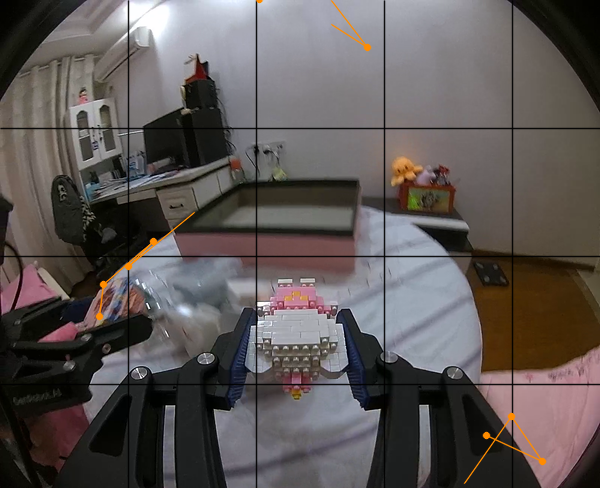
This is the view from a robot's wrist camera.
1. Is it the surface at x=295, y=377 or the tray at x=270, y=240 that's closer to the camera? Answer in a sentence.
The surface at x=295, y=377 sits closer.
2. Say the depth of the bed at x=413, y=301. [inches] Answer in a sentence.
The bed at x=413, y=301 sits about 8.6 in away.
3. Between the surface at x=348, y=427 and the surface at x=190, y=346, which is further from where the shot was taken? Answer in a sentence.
The surface at x=190, y=346, it's more distant.
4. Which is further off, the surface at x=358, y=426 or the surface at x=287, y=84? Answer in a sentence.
The surface at x=287, y=84 is further away.
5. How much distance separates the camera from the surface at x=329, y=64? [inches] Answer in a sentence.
It's roughly 39.6 in from the lens.
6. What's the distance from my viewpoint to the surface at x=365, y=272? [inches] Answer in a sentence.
That's 10.7 in.
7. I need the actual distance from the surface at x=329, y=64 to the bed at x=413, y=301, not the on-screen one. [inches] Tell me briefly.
56.1 in or so.
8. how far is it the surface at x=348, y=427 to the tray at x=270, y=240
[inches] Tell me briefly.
About 8.7 in apart.
